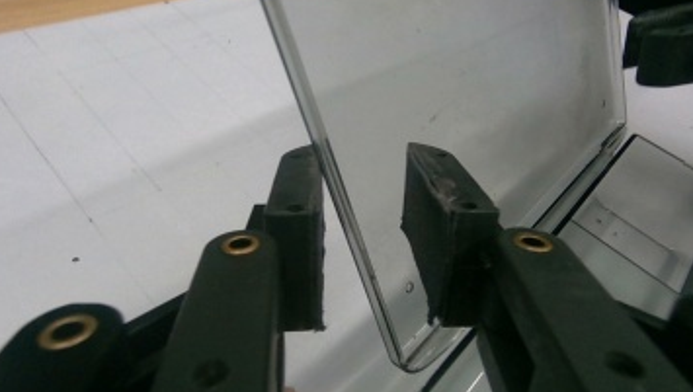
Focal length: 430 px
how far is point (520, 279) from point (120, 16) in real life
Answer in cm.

Around 31.3 cm, point to point.

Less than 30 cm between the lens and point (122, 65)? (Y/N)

Y.

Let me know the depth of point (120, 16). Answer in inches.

About 11.2 in from the camera.

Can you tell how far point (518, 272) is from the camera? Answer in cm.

6.5 cm.

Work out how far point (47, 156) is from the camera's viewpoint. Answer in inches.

Approximately 7.6 in.

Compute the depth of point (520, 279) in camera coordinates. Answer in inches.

Estimated at 2.5 in.

